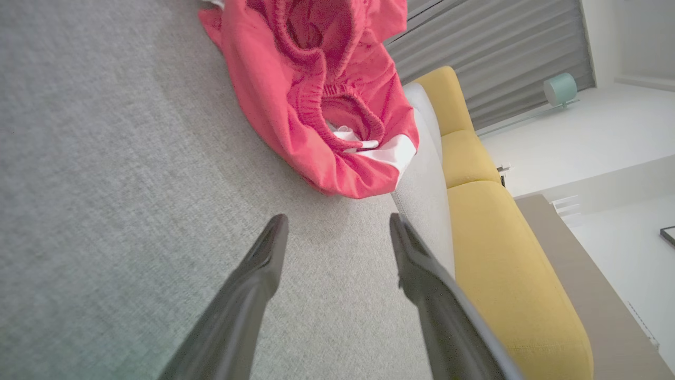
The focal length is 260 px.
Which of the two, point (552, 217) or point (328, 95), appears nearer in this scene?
point (328, 95)

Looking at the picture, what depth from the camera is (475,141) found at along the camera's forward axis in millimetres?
2208

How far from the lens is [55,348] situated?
7.9 cm

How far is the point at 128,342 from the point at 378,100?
9.45 inches

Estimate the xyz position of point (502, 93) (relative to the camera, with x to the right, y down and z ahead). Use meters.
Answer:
(2.001, -1.323, 3.083)

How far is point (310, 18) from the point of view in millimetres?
177

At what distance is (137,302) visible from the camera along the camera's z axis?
0.329 feet

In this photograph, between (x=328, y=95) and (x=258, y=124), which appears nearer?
(x=258, y=124)

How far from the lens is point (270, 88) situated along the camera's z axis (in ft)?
0.446

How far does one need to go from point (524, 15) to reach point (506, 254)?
3.095m

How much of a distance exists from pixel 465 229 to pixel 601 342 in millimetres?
618

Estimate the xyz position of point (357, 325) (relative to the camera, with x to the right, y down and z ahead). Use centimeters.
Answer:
(1.6, 10.3, 21.2)

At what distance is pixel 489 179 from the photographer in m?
1.616

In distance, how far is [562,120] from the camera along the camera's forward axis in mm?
2451

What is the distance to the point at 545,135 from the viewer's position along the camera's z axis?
2.346 metres

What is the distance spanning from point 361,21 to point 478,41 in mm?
3619

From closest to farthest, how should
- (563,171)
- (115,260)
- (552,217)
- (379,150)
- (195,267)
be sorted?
(115,260) → (195,267) → (379,150) → (552,217) → (563,171)
